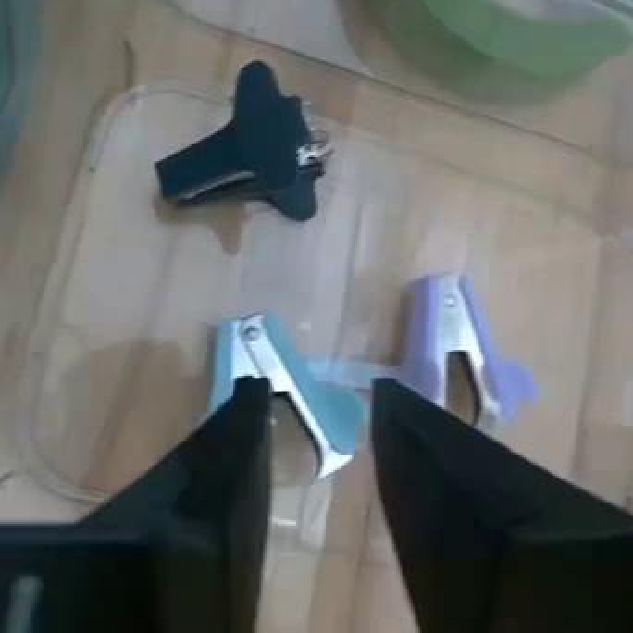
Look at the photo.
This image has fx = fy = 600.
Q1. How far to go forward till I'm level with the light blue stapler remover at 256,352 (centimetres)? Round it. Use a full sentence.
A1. The forward offset of the light blue stapler remover at 256,352 from the gripper's fingertips along the gripper's axis is 7 cm.

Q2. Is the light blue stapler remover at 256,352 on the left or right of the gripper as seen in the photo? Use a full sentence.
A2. Measured against the claw, the light blue stapler remover at 256,352 lies left.

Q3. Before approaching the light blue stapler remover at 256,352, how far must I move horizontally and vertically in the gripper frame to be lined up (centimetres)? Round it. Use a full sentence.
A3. To center the light blue stapler remover at 256,352 on the tool axis, the gripper moves 2 cm left and 2 cm down.

